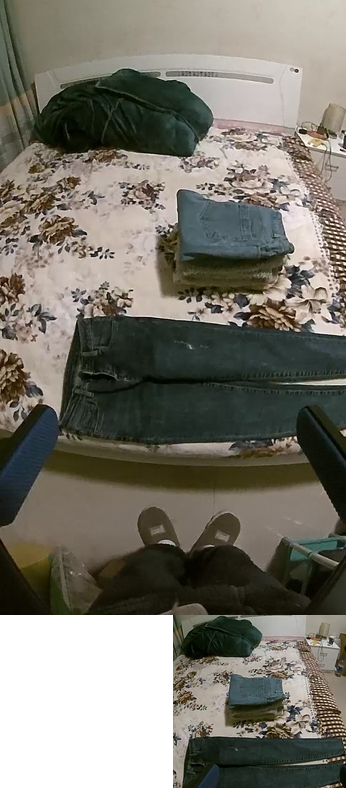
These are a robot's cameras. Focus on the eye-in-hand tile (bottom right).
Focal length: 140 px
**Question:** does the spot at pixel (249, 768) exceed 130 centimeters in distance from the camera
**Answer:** no

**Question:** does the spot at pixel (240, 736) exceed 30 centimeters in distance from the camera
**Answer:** yes

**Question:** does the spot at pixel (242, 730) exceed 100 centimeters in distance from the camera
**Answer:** no

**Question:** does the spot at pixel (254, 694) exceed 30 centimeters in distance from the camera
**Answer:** yes

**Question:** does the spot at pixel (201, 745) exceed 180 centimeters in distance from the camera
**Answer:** no

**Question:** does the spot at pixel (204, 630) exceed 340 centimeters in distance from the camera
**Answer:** no

